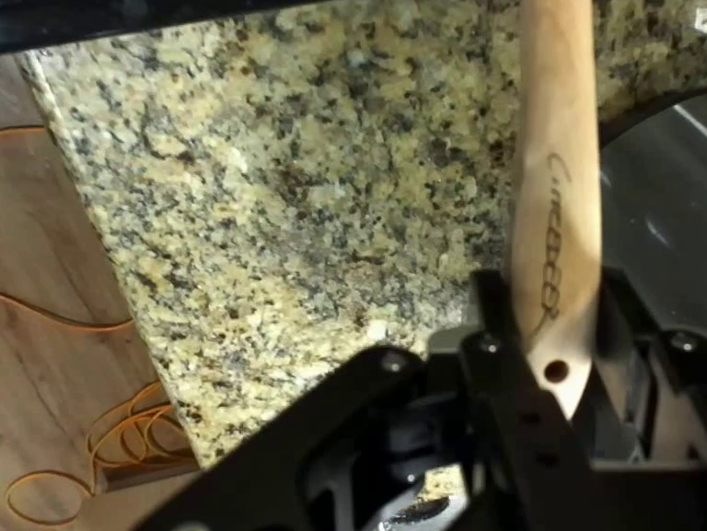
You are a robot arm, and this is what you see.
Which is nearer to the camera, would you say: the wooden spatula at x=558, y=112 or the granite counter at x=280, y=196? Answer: I'd say the wooden spatula.
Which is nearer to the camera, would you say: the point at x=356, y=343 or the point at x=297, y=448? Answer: I'd say the point at x=297, y=448.
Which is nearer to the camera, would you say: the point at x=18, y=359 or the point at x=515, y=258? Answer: I'd say the point at x=515, y=258.
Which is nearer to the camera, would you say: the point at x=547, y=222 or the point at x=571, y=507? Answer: I'd say the point at x=571, y=507.
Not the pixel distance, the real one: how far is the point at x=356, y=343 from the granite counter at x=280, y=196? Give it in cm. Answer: It comes to 11 centimeters.
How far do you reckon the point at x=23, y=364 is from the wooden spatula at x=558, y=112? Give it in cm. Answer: Around 151 centimeters.
